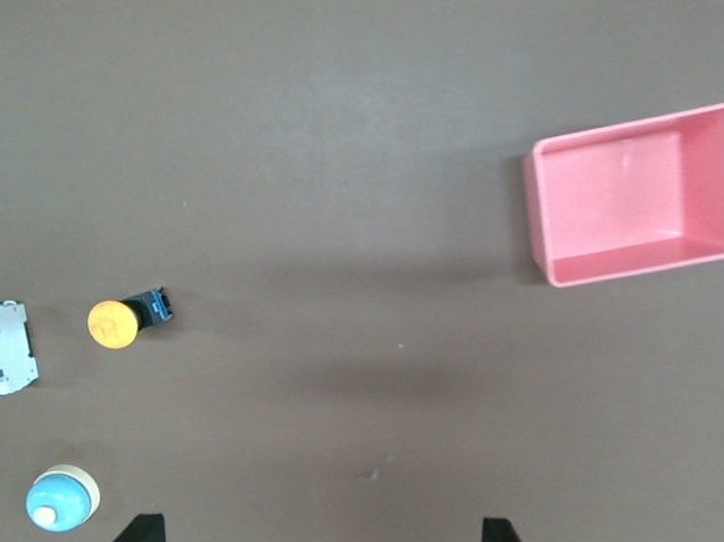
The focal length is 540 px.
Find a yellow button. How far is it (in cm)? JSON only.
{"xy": [113, 323], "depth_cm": 42.0}
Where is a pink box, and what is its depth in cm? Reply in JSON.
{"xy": [644, 195], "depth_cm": 45.2}
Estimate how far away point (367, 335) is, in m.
0.49
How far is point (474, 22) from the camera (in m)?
0.42
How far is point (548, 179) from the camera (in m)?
0.45
